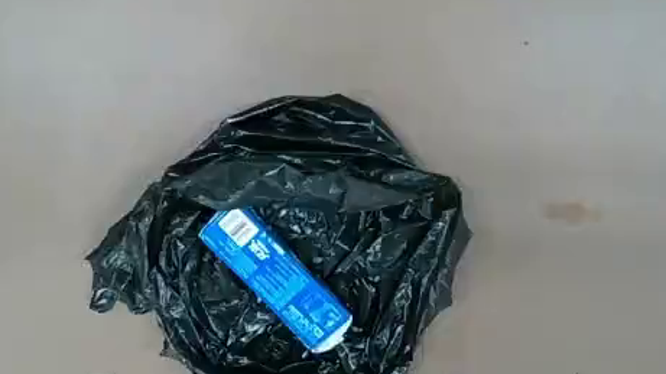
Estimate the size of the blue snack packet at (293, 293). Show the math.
Physical span ≈ 18.9 cm
Edges: (215, 213), (340, 341)
Apparent span = √((340 - 215)² + (341 - 213)²) = 179 px
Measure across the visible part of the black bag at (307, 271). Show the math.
Physical span ≈ 33.1 cm
Edges: (175, 162), (412, 359)
Apparent span = √((412 - 175)² + (359 - 162)²) = 308 px
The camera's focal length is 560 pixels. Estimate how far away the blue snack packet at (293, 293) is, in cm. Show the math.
Depth = focal length · physical span / apparent span = 560 · 18.9 / 179 = 59.1 cm
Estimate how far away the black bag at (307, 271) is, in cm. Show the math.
Depth = focal length · physical span / apparent span = 560 · 33.1 / 308 = 60.2 cm
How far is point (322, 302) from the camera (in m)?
0.59
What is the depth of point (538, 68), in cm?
60.3
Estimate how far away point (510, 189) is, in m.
0.63
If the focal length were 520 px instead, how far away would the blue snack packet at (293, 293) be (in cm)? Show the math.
Depth = focal length · physical span / apparent span = 520 · 18.9 / 179 = 54.9 cm
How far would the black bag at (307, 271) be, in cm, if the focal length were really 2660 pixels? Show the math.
Depth = focal length · physical span / apparent span = 2660 · 33.1 / 308 = 285.9 cm
